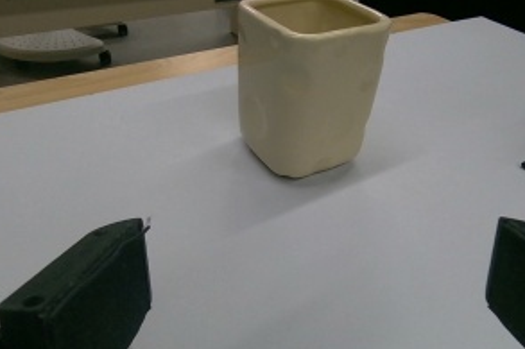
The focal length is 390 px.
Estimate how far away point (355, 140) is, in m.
0.288
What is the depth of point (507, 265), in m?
0.087
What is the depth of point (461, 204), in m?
0.284
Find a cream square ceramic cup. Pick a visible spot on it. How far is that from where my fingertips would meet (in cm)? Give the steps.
Where the fingertips would meet: pixel (313, 235), depth ≈ 11.2 cm
Cream square ceramic cup: pixel (312, 40), depth ≈ 21.5 cm
Ahead = object depth - fingertip depth = 21.5 - 11.2 = 10.3 cm
Right of the fingertips ≈ 0.9 cm
Down from the fingertips ≈ -10.2 cm
Total distance = √(ahead² + right² + down²) = √(10.3² + 0.9² + (-10.2)²) = 14.5 cm
